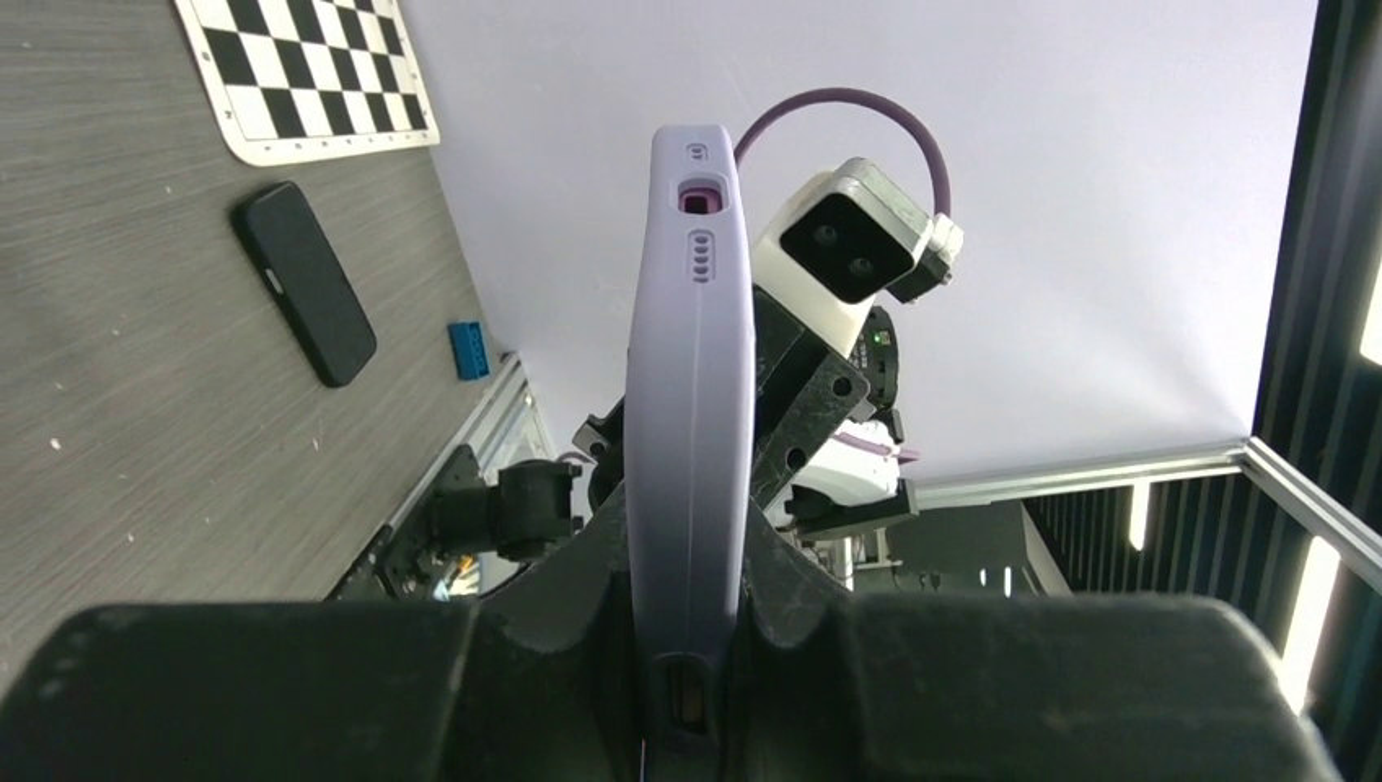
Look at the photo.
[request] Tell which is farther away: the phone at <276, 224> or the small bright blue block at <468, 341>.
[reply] the small bright blue block
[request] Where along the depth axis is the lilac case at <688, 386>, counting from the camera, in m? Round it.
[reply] about 0.07 meters
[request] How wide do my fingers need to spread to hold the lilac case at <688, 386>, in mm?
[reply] about 13 millimeters
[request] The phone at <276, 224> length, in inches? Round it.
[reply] about 6 inches
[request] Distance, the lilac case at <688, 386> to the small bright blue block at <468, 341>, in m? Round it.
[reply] about 0.74 meters
